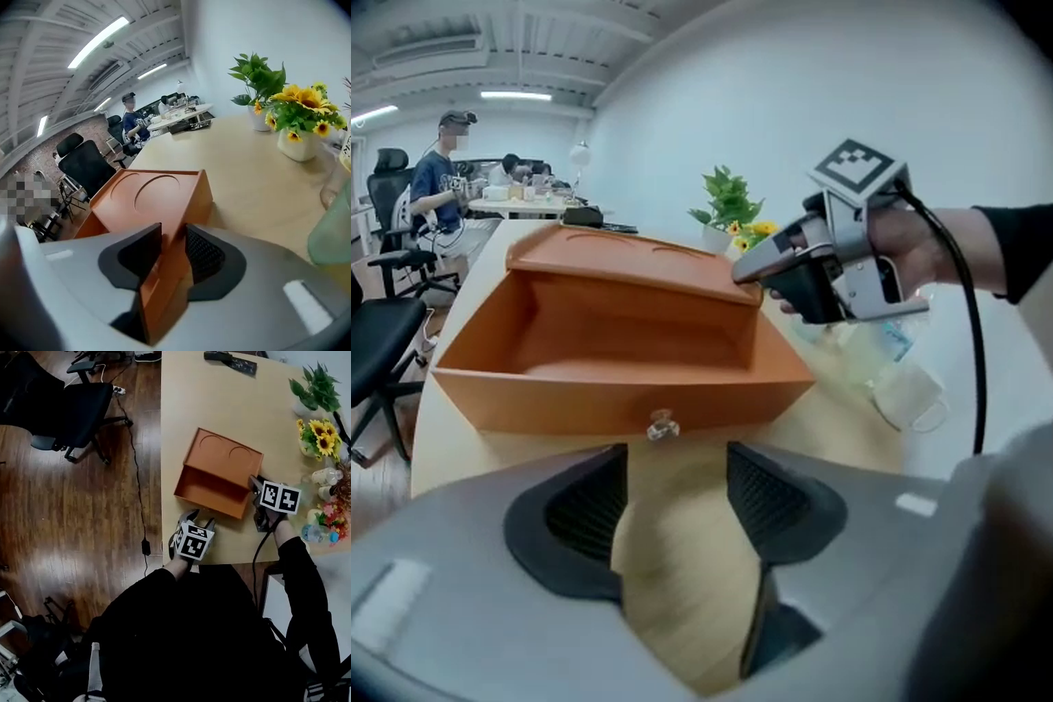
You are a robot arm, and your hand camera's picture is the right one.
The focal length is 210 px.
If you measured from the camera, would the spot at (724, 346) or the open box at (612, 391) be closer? open box at (612, 391)
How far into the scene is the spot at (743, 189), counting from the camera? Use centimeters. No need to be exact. 53
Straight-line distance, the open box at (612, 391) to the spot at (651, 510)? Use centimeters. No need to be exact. 8
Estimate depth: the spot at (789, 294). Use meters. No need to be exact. 0.23
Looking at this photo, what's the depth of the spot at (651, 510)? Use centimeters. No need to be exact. 11
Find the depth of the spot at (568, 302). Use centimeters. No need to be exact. 19
